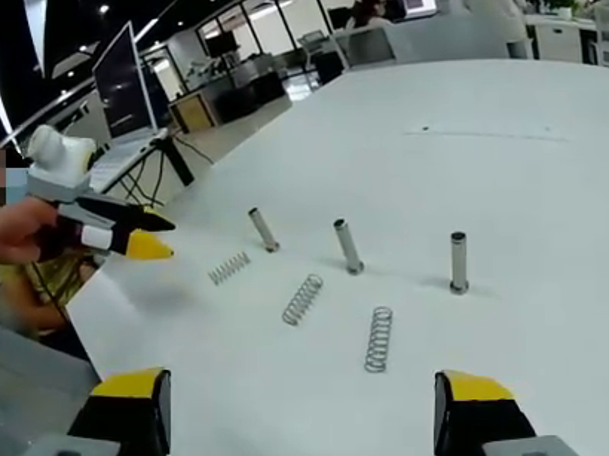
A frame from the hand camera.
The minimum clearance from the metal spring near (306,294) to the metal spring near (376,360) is 65 mm.
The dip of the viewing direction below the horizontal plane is 33°.
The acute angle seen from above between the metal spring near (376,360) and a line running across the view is 76°.
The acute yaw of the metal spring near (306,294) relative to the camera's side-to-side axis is 57°.
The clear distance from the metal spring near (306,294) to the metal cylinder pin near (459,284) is 125 mm.
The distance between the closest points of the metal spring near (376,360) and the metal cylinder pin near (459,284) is 55 mm.
